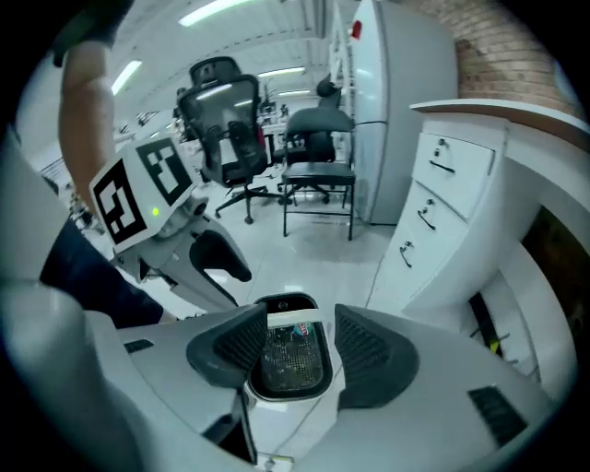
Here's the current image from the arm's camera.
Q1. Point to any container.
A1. [290, 359]

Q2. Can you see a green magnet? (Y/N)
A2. N

